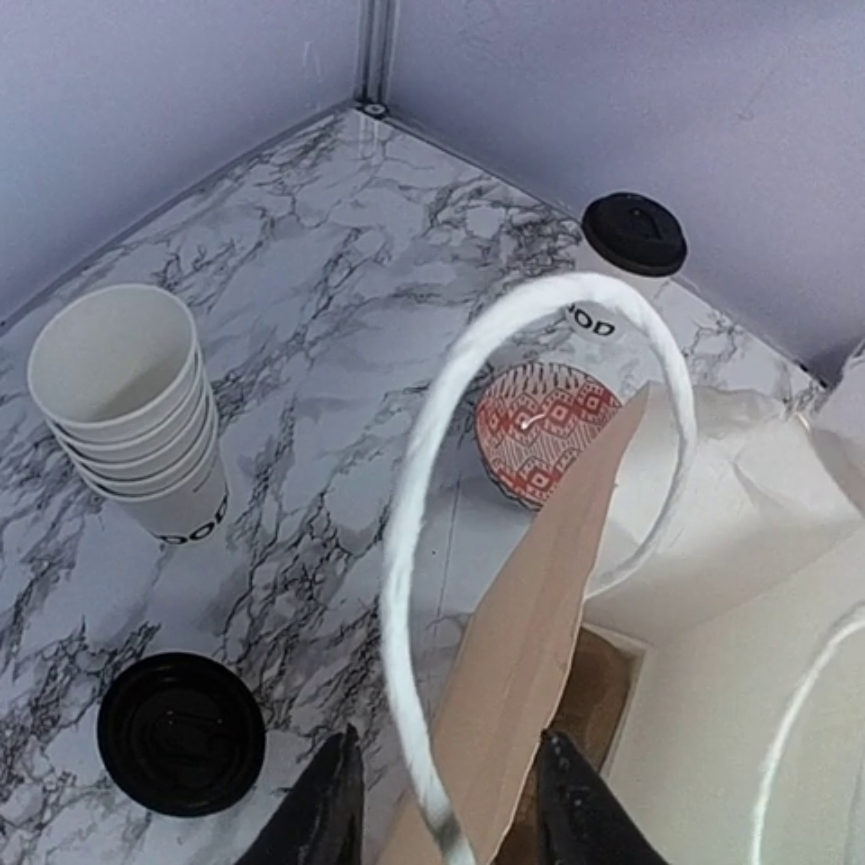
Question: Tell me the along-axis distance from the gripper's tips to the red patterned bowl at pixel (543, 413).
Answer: 14.5 inches.

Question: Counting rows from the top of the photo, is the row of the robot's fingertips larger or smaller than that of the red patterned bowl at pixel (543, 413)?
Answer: Larger.

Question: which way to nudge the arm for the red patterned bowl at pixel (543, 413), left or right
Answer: Right.

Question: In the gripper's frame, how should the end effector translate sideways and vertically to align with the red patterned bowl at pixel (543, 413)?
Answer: Right: 2.9 inches / down: 3.3 inches.

